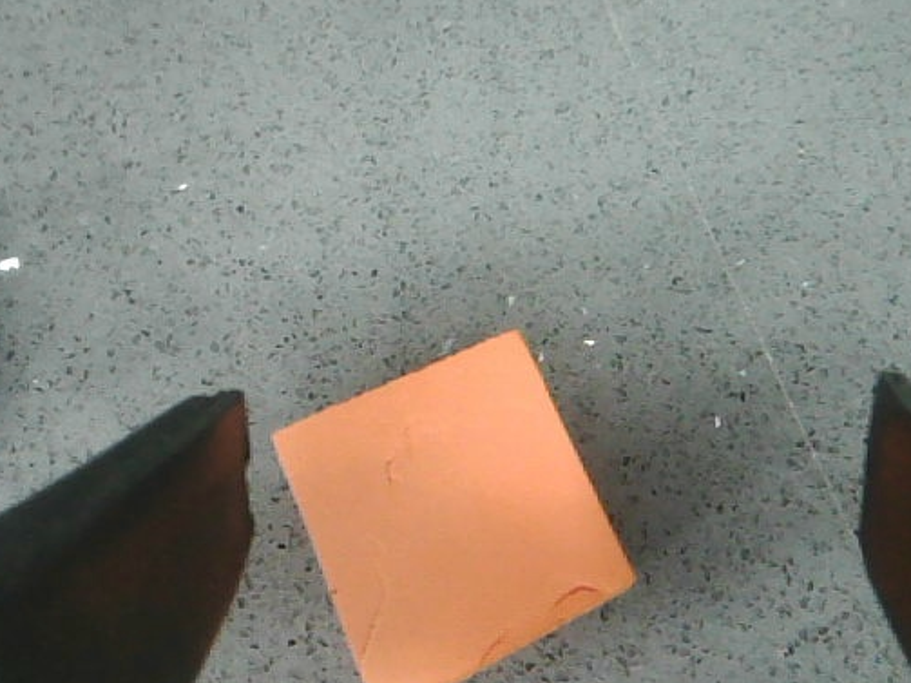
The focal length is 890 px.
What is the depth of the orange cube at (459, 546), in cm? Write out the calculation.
Real size: about 6.2 cm
Opposite edges: (383, 384), (510, 655)
Apparent size = sqrt((510 - 383)^2 + (655 - 384)^2) = 299 px
Distance = focal length * real size / apparent size = 890 * 6.2 / 299 = 18.5 cm
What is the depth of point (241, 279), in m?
0.27
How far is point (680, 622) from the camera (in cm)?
24.3
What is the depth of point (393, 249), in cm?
27.7
